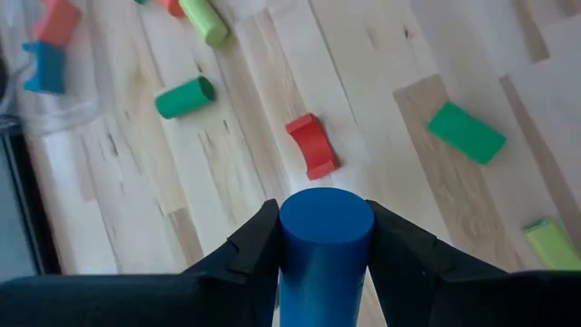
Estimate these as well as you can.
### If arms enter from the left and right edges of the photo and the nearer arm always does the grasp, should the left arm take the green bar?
no

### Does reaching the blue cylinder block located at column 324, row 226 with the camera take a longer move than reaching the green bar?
no

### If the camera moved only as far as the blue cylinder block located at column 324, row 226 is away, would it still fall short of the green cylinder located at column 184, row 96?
yes

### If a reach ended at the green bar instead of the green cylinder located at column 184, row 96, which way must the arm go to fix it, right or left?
left

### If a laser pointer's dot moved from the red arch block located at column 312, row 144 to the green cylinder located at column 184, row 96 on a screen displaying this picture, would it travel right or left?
left

